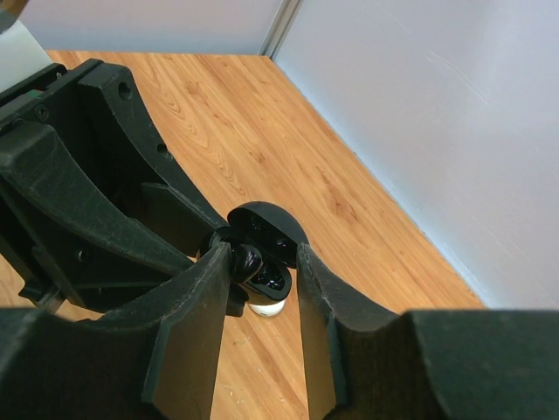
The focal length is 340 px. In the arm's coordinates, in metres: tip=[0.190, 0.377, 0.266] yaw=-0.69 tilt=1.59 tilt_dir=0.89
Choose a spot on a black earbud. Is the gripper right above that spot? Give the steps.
Black earbud: at (245, 261)
Where the gripper would land: (254, 261)
Gap right in the picture ≈ -0.004 m
Gap up in the picture ≈ -0.001 m
Picture right, in the arm's axes = (cos(yaw), sin(yaw)) = (cos(-0.69), sin(-0.69)) = (0.771, -0.637)
Picture up, in the arm's axes = (-sin(yaw), cos(yaw)) = (0.637, 0.771)
Move = gap right × picture right + gap up × picture up = -0.004 × (0.771, -0.637) + (-0.001) × (0.637, 0.771) = (-0.004, 0.002) m
New position = tip + move = (0.190, 0.377) + (-0.004, 0.002) = (0.186, 0.379) m
Length of the move = √((-0.004)² + 0.002²) = 0.004 m
Lined up (within 0.02 m)? 0.004 < 0.02, so yes
